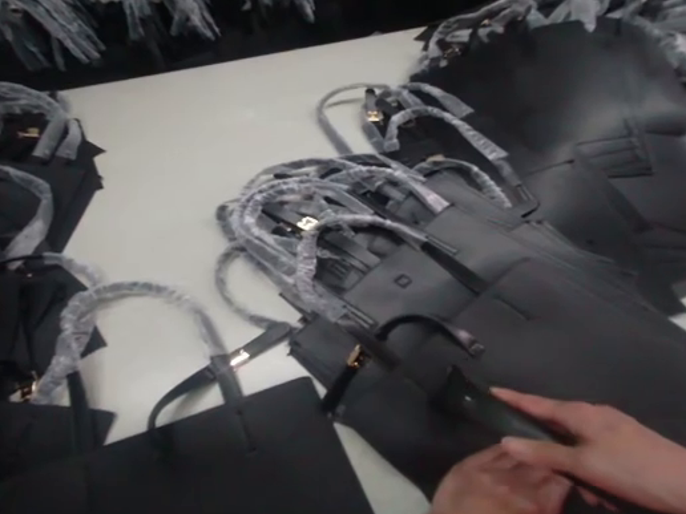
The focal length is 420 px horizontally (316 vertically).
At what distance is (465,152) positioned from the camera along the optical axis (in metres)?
0.640

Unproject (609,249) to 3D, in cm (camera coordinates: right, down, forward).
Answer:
(33.4, -1.6, 54.7)

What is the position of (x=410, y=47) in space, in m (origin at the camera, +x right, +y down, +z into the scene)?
(0.155, -0.631, 0.868)

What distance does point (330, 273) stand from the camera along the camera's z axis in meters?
0.574

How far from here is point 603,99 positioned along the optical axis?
0.579m

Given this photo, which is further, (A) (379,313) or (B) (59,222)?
(B) (59,222)

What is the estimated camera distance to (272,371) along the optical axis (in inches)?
20.32

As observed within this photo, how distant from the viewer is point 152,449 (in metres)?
0.468

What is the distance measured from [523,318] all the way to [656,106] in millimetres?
441

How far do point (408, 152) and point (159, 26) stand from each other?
2.588ft

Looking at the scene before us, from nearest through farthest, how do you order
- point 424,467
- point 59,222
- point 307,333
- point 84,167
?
1. point 424,467
2. point 307,333
3. point 59,222
4. point 84,167

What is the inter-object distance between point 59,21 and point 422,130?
35.92 inches

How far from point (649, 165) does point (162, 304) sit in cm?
69.5

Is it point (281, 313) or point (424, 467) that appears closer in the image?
point (424, 467)

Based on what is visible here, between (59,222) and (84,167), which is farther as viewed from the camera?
(84,167)

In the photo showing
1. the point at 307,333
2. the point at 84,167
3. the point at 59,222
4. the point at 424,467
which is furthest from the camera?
the point at 84,167

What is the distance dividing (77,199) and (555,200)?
739mm

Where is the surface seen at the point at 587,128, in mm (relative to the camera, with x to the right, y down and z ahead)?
(351, -246, 584)

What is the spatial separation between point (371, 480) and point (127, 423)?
25.9 centimetres

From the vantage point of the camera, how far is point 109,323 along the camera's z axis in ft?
1.817

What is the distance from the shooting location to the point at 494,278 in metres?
0.533

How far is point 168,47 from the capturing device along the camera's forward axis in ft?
3.122

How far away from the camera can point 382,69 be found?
2.643 ft
